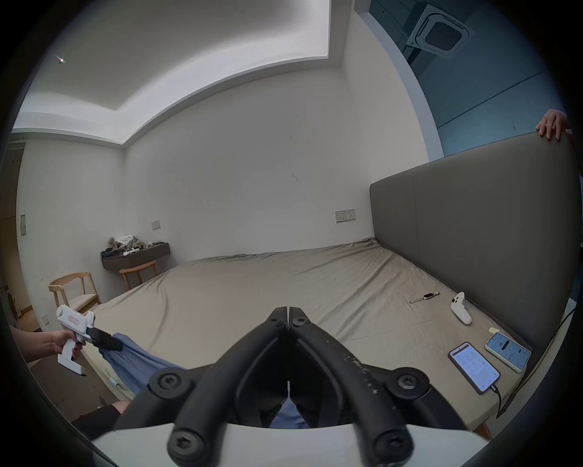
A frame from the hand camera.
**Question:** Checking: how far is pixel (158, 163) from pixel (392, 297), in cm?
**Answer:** Estimated: 257.2 centimeters.

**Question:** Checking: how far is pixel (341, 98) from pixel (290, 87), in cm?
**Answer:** Estimated: 52.7 centimeters.

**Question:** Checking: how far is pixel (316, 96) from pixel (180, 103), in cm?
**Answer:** Estimated: 154.6 centimeters.

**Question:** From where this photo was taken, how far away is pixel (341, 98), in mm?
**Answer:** 1291 millimeters, roughly.

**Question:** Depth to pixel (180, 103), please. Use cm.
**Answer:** The depth is 133.8 centimeters.

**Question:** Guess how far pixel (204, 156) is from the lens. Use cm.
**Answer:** 153.4 centimeters or so.

